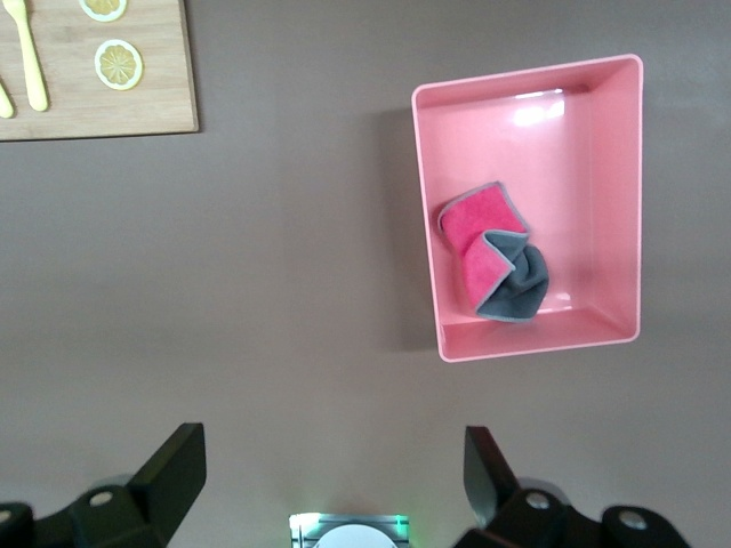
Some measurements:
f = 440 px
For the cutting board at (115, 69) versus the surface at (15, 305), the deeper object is the surface at (15, 305).
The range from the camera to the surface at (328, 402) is 67.3cm.
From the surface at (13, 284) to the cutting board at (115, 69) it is 35.3cm.
